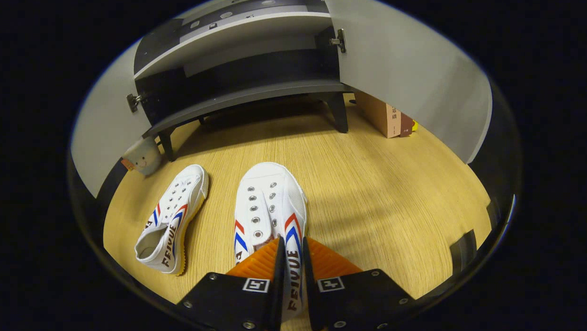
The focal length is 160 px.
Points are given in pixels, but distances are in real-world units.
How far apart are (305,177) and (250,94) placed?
0.190 m

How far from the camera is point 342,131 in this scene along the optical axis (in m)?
0.309

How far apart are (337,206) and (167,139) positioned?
422mm

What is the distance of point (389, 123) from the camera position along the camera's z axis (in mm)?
261

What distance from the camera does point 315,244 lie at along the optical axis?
11.5 centimetres

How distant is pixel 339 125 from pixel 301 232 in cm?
26.0

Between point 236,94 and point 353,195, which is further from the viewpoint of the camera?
point 236,94

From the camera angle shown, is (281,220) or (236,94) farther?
(236,94)

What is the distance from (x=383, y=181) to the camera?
0.202 m

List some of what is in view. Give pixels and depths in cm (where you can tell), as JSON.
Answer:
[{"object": "wooden floor", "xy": [375, 194], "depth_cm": 18.7}, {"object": "shoe cabinet", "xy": [243, 97], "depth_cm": 22.9}, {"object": "small pale plush toy", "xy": [141, 156]}]

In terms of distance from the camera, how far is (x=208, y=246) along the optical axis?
14.9cm

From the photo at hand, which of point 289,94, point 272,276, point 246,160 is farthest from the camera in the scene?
point 246,160

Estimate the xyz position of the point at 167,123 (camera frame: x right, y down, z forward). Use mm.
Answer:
(-275, -109, 230)

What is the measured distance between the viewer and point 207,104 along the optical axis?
241mm

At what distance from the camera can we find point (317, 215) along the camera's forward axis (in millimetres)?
177

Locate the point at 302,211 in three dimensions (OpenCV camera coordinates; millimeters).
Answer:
(9, 55, 151)

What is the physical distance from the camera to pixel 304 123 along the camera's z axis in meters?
0.366

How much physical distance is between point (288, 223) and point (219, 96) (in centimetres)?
33.4
